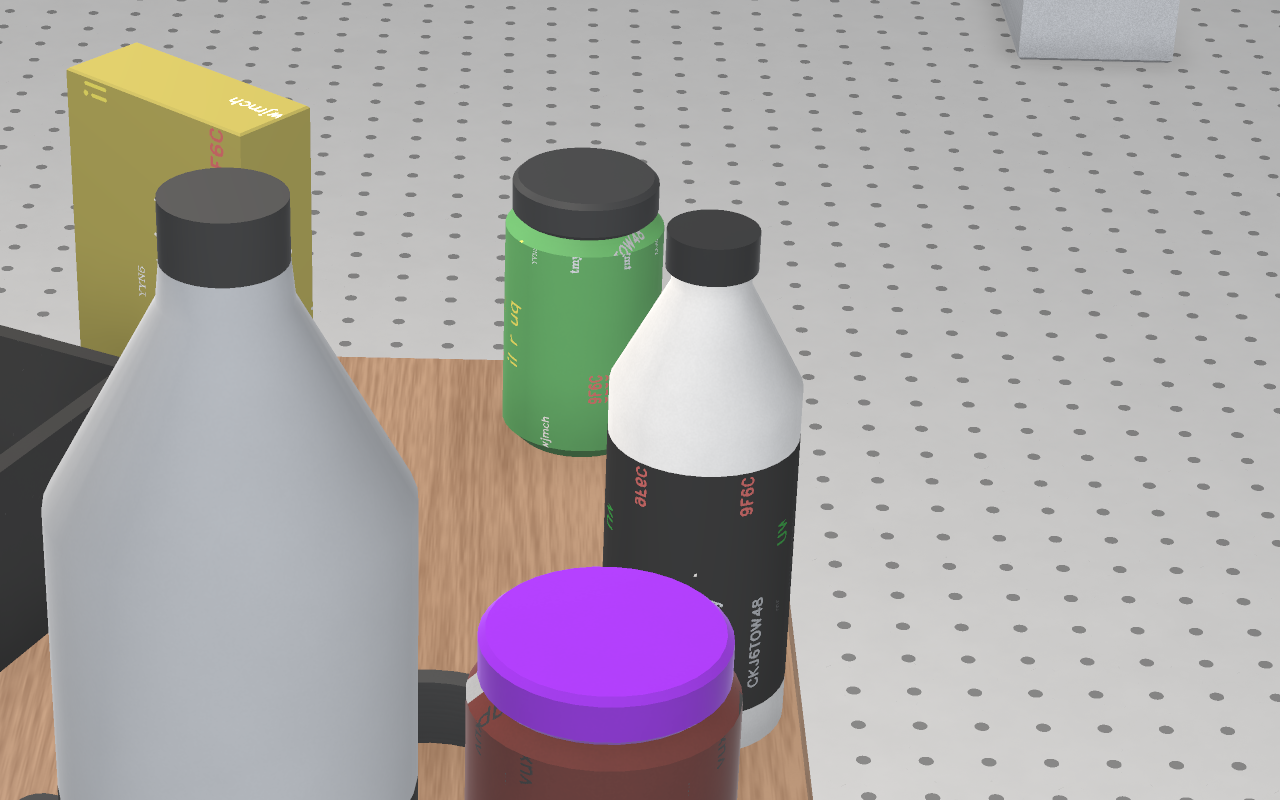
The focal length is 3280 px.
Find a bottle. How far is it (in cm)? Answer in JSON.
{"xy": [711, 448], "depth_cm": 103.8}
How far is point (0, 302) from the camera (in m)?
3.116
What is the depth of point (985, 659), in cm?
262.2
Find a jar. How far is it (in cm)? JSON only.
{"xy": [575, 290], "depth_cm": 122.9}
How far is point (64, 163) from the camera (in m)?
3.402
